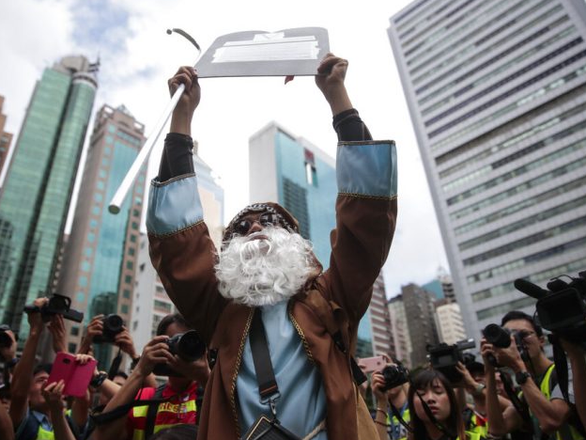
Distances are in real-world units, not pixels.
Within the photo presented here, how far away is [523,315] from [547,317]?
163 cm

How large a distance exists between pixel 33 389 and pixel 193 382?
1.82 meters

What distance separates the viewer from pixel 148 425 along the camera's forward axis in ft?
8.78

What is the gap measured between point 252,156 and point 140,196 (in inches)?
913

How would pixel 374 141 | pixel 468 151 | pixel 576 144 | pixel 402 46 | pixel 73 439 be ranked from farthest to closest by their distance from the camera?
pixel 402 46, pixel 468 151, pixel 576 144, pixel 73 439, pixel 374 141

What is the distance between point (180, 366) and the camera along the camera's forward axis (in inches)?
93.4

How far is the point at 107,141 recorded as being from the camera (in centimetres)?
6343

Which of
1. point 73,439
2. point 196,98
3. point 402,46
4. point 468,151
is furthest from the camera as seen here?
point 402,46

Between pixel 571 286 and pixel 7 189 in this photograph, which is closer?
pixel 571 286

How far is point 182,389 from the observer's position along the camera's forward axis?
9.46ft

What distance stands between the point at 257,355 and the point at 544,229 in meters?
48.0

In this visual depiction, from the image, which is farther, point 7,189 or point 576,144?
point 7,189

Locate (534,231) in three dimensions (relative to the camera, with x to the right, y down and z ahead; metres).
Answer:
(24.84, 1.21, 42.59)

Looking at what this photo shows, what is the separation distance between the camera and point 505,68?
51.3m

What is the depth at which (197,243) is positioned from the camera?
173 centimetres

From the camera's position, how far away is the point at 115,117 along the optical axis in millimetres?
67990

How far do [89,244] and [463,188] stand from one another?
49.3 meters

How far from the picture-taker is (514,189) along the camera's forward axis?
45537mm

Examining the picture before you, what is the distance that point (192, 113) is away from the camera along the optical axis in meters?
2.05

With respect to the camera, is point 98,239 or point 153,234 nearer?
point 153,234

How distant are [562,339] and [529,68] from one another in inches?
2251

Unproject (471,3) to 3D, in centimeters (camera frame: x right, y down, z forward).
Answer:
(2520, -3059, 5778)

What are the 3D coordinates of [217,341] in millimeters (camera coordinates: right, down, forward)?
(-327, 523, 1716)
